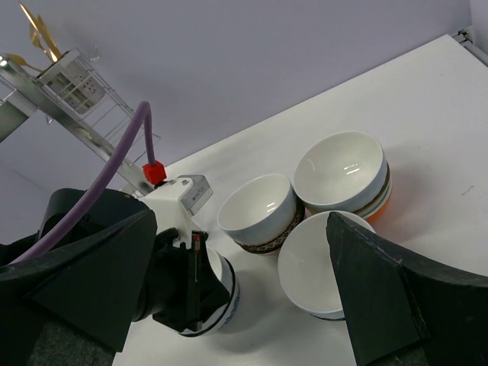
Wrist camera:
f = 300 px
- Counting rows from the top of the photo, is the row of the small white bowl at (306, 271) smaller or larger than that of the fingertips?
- The row number is larger for the small white bowl at (306, 271).
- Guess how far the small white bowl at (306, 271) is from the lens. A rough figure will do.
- I'd say 14 inches.
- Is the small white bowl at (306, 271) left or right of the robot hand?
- Right, no doubt.
